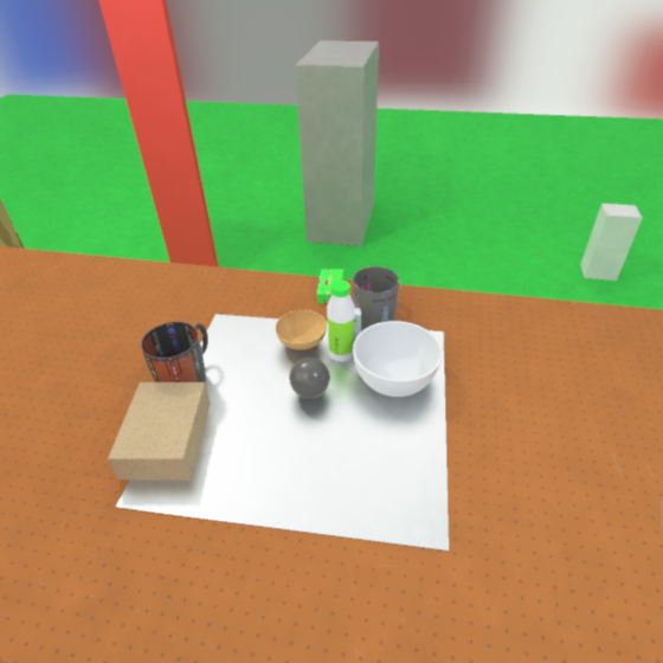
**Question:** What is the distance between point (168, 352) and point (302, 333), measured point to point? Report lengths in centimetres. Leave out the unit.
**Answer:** 24

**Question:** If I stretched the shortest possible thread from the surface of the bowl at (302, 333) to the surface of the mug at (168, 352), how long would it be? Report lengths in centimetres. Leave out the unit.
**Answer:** 12

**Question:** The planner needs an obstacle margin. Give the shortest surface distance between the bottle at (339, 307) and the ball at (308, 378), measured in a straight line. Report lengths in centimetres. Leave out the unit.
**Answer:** 5

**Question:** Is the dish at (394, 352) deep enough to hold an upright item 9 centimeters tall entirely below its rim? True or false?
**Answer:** false

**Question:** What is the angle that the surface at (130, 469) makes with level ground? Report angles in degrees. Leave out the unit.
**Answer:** 90

